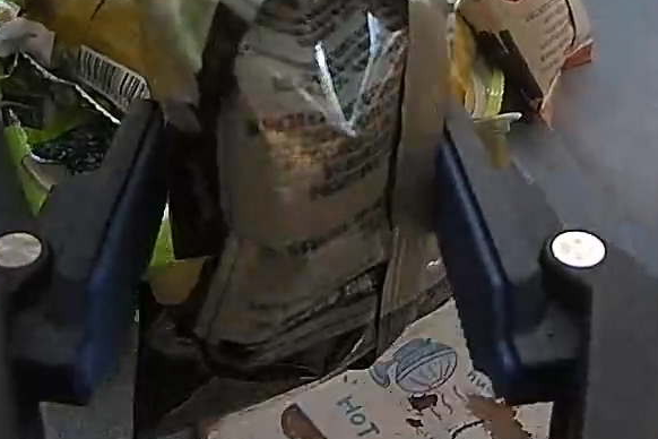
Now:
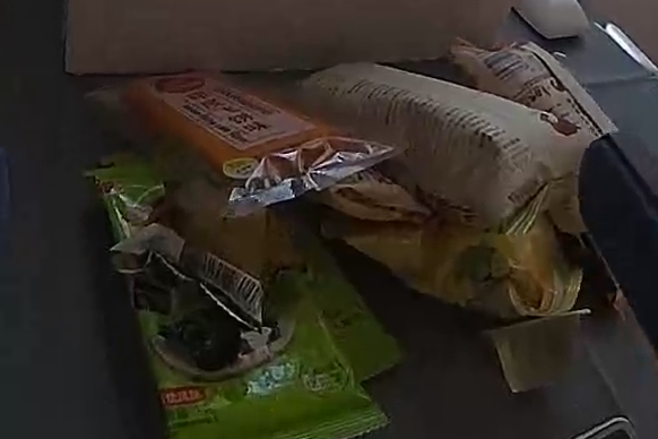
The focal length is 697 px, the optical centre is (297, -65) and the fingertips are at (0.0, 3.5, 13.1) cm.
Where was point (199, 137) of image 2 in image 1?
out of view
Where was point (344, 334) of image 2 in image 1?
[245, 139]
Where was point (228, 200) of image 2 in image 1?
out of view
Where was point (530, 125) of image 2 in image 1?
out of view
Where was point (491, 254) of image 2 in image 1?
[413, 34]
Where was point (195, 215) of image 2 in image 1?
[64, 2]
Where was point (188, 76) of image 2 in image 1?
out of view
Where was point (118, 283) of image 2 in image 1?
out of view
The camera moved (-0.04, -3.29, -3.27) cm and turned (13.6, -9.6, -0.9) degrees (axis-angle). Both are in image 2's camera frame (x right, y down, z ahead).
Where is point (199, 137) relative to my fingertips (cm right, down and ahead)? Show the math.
In image 1: out of view, so can't triangulate
Depth by eye: about 27.4 cm
Right of the camera: about -4.0 cm
Down from the camera: about 8.2 cm
From the fingertips = (right, down, depth) - fingertips = (-4.0, 8.2, 27.4) - (0.0, 3.5, 13.1) = (-4.0, 4.7, 14.3) cm
Between the fingers? no
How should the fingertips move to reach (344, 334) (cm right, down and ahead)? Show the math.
In image 1: (245, 139)
Lens distortion: too large to triangulate
Depth by eye: about 24.4 cm
Right of the camera: about 1.8 cm
Down from the camera: about 15.9 cm
From the fingertips = (right, down, depth) - fingertips = (1.8, 15.9, 24.4) - (0.0, 3.5, 13.1) = (1.8, 12.4, 11.3) cm
Between the fingers? no
